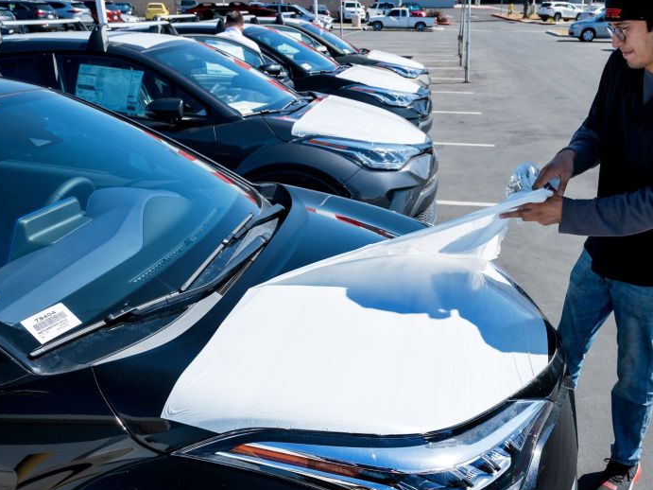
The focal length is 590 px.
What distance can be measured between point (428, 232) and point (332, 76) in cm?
588

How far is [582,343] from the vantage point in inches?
98.9

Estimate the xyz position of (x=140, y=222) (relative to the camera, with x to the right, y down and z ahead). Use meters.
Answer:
(-0.65, -0.08, 2.10)

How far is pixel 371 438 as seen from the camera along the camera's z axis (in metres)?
1.38

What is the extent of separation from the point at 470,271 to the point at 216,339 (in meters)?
0.96

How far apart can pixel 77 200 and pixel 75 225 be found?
0.19 meters

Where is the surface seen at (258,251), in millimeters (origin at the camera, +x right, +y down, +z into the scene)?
(-239, 21, 2089)

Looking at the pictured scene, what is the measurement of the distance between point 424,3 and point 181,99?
59573mm

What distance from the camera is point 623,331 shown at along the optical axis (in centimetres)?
228

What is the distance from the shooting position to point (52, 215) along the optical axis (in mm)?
2050

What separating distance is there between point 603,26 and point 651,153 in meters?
28.2

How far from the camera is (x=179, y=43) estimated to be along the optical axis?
4.75 m

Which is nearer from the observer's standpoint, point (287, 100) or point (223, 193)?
point (223, 193)

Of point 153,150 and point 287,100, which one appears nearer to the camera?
point 153,150

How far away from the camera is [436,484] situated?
1.37 m

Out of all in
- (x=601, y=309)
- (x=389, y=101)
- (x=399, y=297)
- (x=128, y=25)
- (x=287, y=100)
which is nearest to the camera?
(x=399, y=297)

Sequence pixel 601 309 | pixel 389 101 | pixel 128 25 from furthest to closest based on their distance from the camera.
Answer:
pixel 389 101, pixel 128 25, pixel 601 309

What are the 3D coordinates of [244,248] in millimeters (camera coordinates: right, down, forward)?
(-287, 11, 2077)

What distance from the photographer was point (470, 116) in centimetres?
1010

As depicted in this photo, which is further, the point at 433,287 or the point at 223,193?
the point at 223,193

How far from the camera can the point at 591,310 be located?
244cm

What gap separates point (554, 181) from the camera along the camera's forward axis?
225 cm

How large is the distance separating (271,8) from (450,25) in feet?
58.4
